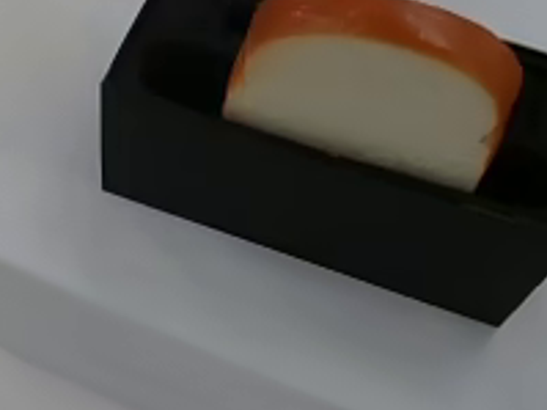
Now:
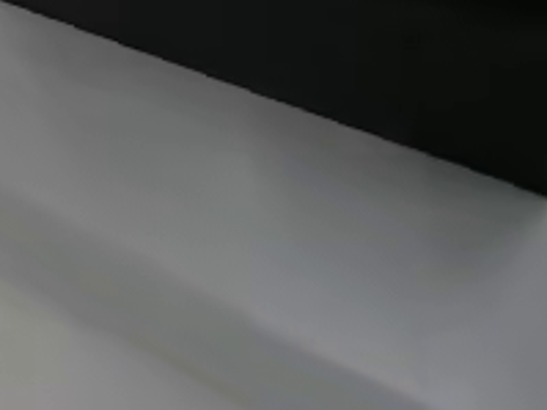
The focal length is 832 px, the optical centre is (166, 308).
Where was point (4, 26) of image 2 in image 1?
[125, 216]
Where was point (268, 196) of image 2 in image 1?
[332, 335]
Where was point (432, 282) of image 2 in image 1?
[443, 388]
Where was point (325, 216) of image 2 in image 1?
[371, 347]
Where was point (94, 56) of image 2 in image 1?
[196, 239]
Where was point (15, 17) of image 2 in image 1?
[132, 210]
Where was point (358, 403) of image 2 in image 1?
out of view
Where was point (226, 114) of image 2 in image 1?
[294, 280]
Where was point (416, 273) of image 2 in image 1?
[432, 383]
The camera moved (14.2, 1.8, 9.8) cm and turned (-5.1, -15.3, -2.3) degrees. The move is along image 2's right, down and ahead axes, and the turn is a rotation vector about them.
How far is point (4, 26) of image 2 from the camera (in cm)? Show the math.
In image 1: (125, 216)
Lens distortion: small
Corrected for the turn = (125, 216) rotated by (5.1, 15.3, 2.3) degrees = (357, 140)
Disparity in x = 357 − 4 = 353 px
Pixels from centre = 357 − 166 = 191 px
Depth = (focal length × move right − pixels from centre × move ahead) ÷ disparity = (832 × 14.2 − 191 × 9.8) ÷ 353 = (11814.4 − 1871.8) ÷ 353 = 9942.6 ÷ 353 = 28.2 cm
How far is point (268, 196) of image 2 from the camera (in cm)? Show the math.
In image 1: (332, 335)
Lens distortion: small
Corrected for the turn = (332, 335) rotated by (5.1, 15.3, 2.3) degrees = (583, 272)
Disparity in x = 583 − 268 = 315 px
Pixels from centre = 583 − 166 = 417 px
Depth = (focal length × move right − pixels from centre × move ahead) ÷ disparity = (832 × 14.2 − 417 × 9.8) ÷ 315 = (11814.4 − 4086.6) ÷ 315 = 7727.8 ÷ 315 = 24.5 cm
